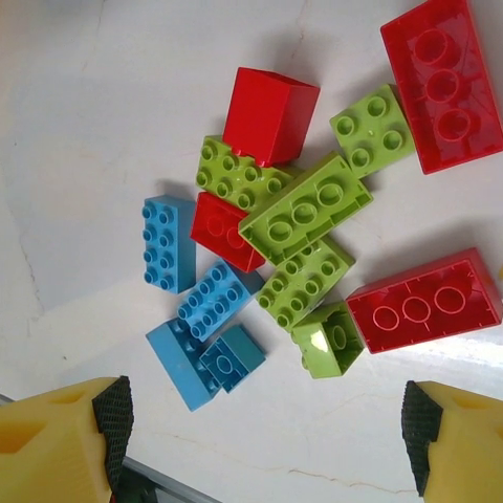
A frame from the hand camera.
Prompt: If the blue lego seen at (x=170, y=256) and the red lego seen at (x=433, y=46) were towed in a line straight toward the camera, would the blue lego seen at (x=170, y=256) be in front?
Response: No.

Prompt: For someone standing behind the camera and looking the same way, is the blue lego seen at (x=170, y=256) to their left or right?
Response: Left.

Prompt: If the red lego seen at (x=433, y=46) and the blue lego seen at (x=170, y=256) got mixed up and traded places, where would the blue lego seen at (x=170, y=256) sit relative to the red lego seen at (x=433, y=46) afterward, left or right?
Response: Right.

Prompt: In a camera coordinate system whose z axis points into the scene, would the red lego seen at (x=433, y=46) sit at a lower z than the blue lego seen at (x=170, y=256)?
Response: Yes.

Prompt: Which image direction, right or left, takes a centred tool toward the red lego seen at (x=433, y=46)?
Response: Right.

